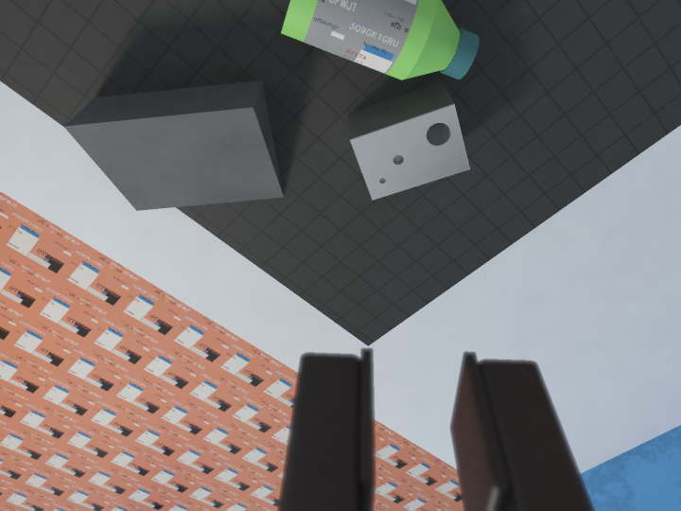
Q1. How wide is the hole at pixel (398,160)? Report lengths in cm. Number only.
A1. 0.8

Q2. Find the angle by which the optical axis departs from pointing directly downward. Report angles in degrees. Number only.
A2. 36

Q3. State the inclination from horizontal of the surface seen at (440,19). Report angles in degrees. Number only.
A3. 53

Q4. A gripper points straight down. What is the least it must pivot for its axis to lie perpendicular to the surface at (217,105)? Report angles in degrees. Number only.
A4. 90

